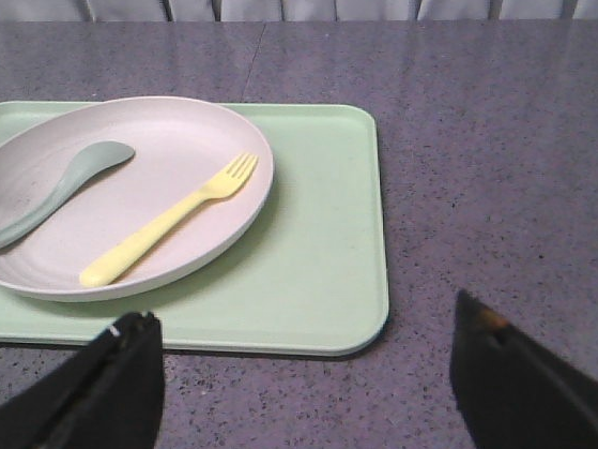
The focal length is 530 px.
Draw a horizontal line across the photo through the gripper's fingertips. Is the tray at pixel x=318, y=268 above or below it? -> In the photo, the tray at pixel x=318, y=268 is above the gripper's fingertips.
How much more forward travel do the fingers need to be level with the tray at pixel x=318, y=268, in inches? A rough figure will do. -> Roughly 8 inches ahead of the tips.
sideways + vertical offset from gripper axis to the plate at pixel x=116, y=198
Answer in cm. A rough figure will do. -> Move the gripper 14 centimeters left and 7 centimeters down.
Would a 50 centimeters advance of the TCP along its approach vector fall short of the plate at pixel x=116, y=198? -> No
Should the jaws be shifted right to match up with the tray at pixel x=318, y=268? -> Yes
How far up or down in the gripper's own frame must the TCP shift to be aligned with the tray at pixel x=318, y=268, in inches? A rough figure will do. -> The up/down offset of the tray at pixel x=318, y=268 from the tool axis, in gripper coordinates, is 4 inches down.
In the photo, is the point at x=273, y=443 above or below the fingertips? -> The point at x=273, y=443 appears below the fingertips in the photo.
